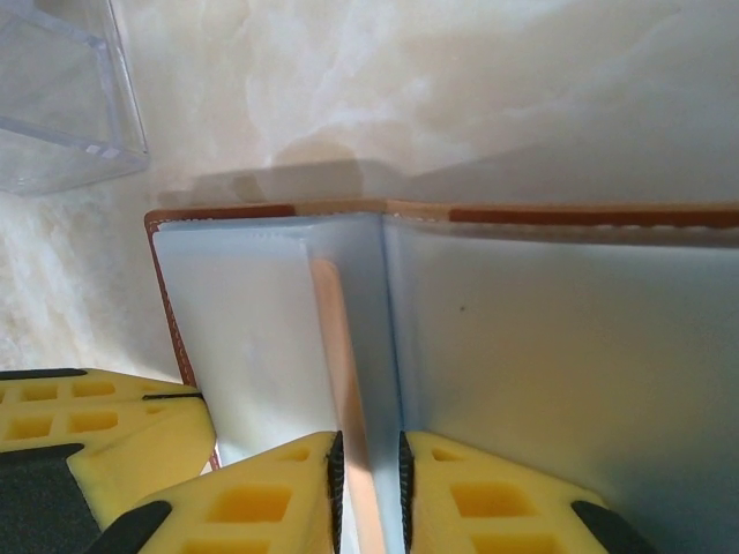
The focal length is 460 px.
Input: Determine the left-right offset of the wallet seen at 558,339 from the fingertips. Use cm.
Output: 3.0 centimetres to the right
